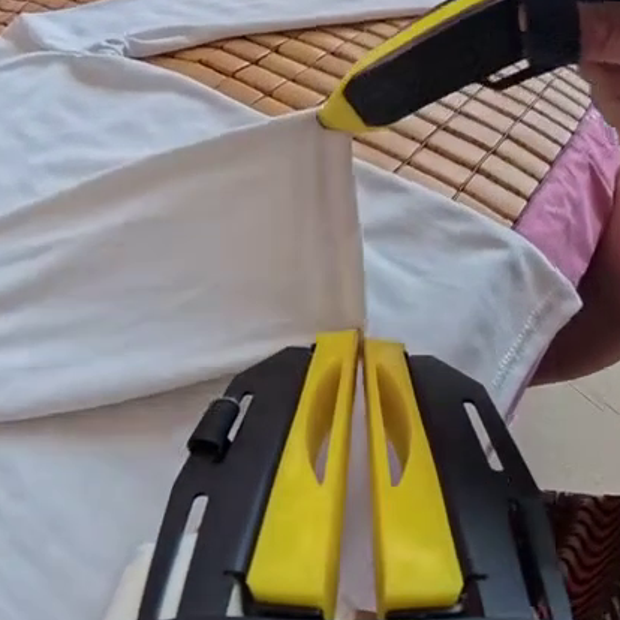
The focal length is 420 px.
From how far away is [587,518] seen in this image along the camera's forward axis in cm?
33.9

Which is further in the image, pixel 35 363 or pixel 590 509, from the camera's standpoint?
pixel 590 509

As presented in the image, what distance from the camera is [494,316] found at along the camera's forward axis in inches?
9.05

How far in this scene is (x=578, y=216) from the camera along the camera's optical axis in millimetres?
282

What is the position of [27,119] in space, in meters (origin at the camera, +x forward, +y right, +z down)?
(0.319, -0.260, -0.172)

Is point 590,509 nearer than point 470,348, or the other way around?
point 470,348

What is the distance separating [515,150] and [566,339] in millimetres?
229

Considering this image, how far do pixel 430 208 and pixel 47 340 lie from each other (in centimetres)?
24.5

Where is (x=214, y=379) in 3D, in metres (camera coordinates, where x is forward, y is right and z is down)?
(0.221, -0.051, 0.036)

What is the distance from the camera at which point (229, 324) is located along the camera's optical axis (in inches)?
8.88

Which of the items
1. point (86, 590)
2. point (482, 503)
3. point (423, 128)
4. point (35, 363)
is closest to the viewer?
point (482, 503)

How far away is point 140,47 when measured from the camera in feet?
1.130

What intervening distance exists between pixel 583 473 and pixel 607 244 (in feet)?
2.087

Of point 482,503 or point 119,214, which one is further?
point 119,214

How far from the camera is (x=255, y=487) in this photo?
0.076 metres

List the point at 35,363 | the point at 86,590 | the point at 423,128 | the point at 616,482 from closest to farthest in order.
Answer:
the point at 86,590 < the point at 35,363 < the point at 423,128 < the point at 616,482

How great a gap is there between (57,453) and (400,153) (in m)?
0.283

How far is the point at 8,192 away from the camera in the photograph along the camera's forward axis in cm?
28.2

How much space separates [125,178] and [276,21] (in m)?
0.229

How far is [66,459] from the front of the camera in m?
0.202

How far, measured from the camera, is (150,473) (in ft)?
0.651

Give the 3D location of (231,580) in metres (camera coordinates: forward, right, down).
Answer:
(0.060, -0.014, 0.043)

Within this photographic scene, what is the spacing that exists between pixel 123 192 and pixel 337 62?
0.212 metres
